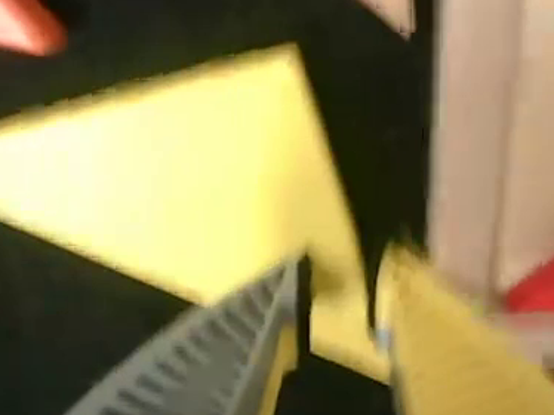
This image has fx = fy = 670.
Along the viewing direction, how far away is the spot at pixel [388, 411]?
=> 14.1 cm
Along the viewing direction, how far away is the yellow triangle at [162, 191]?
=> 11.1 cm
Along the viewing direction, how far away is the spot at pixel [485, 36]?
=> 9.3 cm
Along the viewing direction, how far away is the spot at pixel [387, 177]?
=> 11.3 cm
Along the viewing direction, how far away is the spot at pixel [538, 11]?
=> 9.1 cm
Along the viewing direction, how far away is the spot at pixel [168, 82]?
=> 10.7 cm
